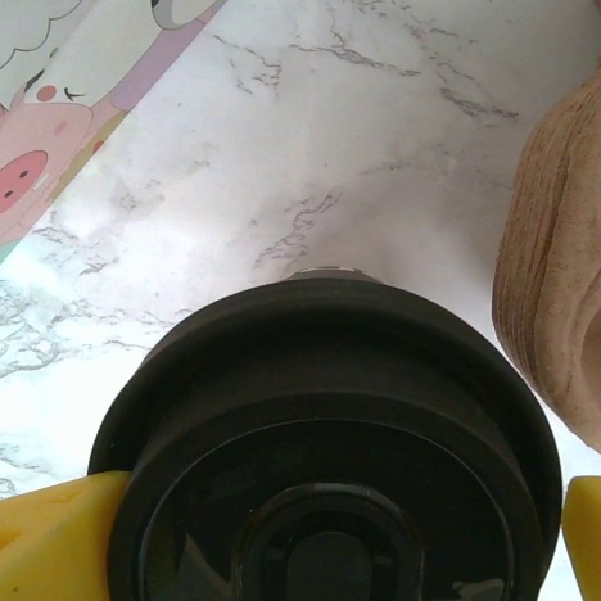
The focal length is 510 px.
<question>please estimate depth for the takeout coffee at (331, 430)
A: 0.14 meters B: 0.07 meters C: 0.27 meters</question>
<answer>B: 0.07 meters</answer>
